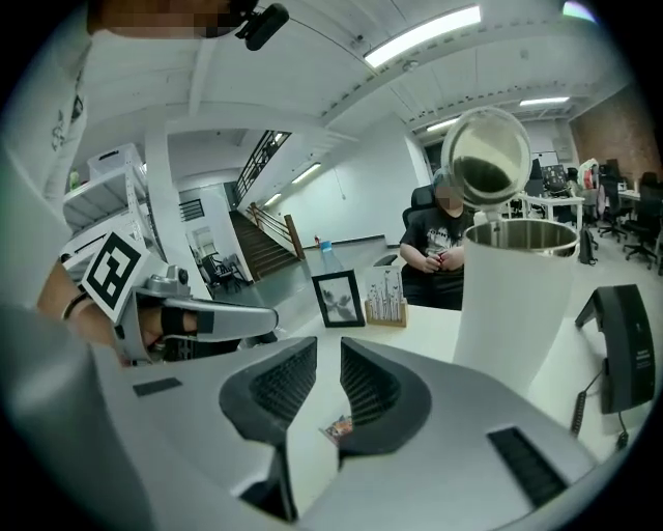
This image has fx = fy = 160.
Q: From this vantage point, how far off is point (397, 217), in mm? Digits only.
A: 3267
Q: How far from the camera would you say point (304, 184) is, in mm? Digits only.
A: 4722
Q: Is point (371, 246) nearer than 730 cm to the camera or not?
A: Yes
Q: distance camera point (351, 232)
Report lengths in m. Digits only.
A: 4.298
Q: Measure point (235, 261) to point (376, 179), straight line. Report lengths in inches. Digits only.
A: 143.2
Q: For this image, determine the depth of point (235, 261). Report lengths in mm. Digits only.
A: 3174
